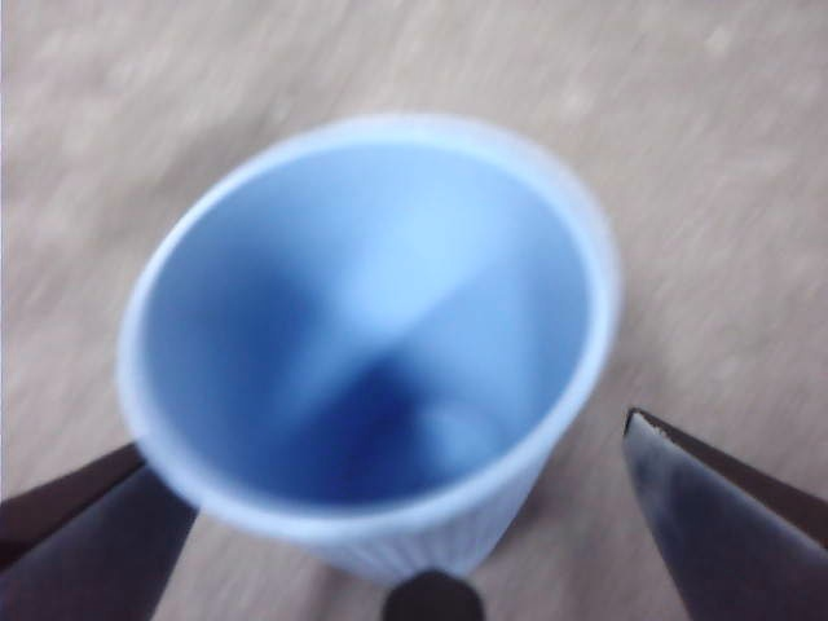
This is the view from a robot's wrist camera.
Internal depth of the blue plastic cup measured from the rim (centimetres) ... 10
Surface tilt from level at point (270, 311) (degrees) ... 78
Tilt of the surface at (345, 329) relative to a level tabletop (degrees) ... 79
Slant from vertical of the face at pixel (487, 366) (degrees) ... 4
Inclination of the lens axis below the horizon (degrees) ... 55
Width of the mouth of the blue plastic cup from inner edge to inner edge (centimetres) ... 7
